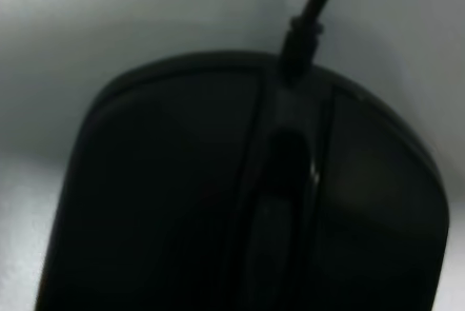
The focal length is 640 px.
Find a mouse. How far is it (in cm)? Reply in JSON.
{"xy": [249, 234], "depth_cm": 9.9}
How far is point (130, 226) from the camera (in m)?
0.099
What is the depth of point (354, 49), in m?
0.103
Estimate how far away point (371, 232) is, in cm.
10.0
